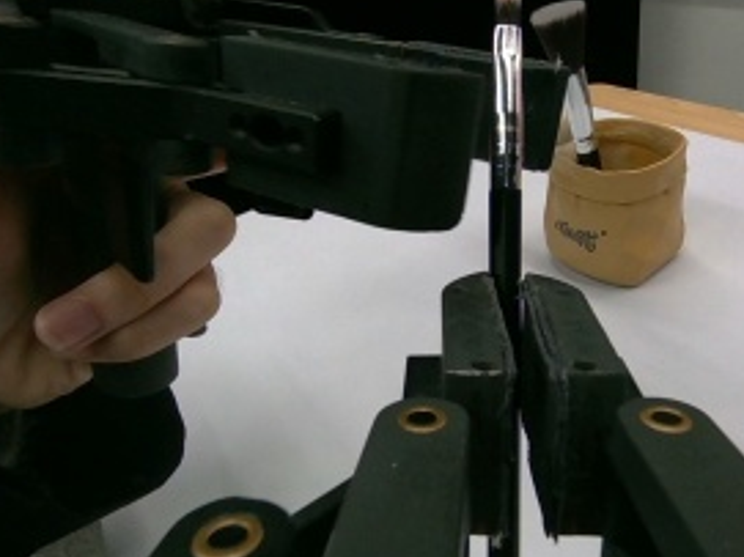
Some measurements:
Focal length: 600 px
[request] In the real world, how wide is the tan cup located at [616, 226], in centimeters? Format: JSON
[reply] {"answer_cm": 7.6}
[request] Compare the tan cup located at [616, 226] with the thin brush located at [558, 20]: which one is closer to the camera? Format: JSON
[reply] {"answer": "thin brush"}
